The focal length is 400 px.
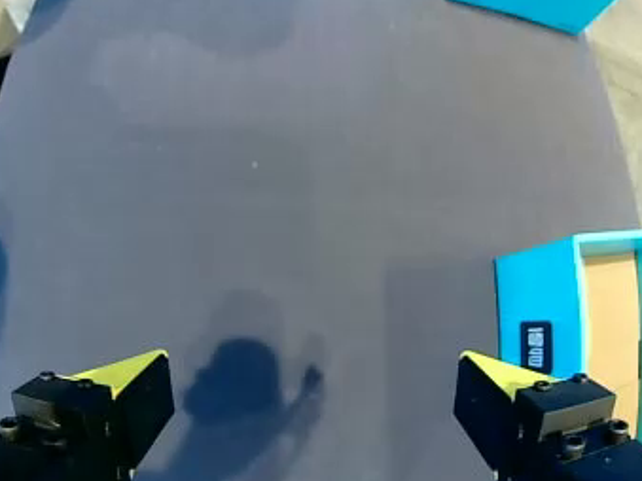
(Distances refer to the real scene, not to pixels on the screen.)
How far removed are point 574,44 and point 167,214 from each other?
0.73 m

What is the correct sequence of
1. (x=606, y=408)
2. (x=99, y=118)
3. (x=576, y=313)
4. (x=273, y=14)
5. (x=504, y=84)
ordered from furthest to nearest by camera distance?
(x=504, y=84) > (x=273, y=14) > (x=99, y=118) > (x=576, y=313) > (x=606, y=408)

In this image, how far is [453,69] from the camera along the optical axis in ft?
1.62

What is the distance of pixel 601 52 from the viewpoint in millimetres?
1661

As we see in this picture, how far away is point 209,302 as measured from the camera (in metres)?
0.39

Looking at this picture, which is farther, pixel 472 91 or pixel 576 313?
pixel 472 91

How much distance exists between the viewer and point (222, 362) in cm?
38.4

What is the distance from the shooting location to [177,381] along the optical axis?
37.2 centimetres

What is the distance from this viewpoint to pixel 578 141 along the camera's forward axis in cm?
51.6

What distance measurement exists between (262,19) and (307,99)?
136mm

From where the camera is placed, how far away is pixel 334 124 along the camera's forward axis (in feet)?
1.47

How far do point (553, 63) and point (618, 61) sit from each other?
1915 mm

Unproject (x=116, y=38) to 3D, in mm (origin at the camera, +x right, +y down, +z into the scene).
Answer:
(-268, -259, 422)

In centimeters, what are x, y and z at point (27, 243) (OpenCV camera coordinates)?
(-33.2, 0.9, 36.3)

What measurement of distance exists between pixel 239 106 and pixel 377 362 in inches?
12.74

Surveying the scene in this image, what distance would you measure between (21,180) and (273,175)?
30.9cm

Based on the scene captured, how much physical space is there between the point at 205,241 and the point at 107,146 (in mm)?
163

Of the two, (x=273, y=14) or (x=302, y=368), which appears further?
(x=273, y=14)

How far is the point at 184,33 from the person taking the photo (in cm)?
43.9

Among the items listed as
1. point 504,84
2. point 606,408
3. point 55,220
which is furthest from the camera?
point 504,84

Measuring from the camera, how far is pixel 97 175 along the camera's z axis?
1.286ft

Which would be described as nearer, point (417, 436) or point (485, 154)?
point (417, 436)

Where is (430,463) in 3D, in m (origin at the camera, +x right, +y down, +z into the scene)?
(0.126, 0.259, 0.399)
